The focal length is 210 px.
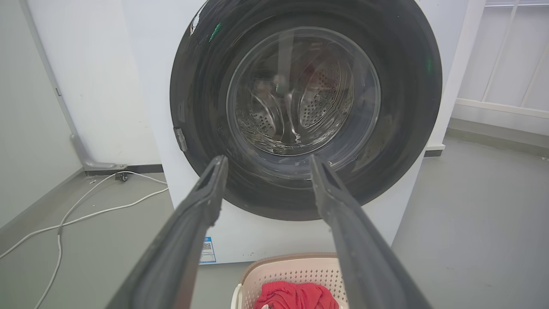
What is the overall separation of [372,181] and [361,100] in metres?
0.179

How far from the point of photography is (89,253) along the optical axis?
2.300 feet

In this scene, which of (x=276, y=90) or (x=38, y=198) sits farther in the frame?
(x=38, y=198)

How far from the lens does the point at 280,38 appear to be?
36.9cm

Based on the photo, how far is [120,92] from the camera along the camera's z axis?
940 millimetres

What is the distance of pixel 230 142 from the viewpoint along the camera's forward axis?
1.454 ft

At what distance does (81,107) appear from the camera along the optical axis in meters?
0.965

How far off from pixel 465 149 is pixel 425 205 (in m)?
0.762

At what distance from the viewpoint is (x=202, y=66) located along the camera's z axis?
14.03 inches

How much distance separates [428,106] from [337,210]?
419mm

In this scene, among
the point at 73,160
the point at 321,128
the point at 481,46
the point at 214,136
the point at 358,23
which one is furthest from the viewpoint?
the point at 481,46

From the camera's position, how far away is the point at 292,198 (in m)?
0.477

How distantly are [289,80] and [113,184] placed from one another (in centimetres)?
111.4

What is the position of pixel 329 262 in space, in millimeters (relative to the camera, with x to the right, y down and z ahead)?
(139, 280, 514)

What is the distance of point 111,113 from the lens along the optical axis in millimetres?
987

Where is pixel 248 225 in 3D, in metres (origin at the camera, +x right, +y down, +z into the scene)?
(-0.063, 0.203, 0.558)

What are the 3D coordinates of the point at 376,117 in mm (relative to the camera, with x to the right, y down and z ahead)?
(208, -63, 420)

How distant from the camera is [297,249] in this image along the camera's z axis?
615mm

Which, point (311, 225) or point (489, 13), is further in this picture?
point (489, 13)

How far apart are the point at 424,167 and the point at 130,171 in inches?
62.75

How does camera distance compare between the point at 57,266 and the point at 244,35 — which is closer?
the point at 244,35

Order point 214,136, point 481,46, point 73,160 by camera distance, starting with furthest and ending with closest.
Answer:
point 481,46 > point 73,160 > point 214,136

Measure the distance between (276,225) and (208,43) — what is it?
0.453 m
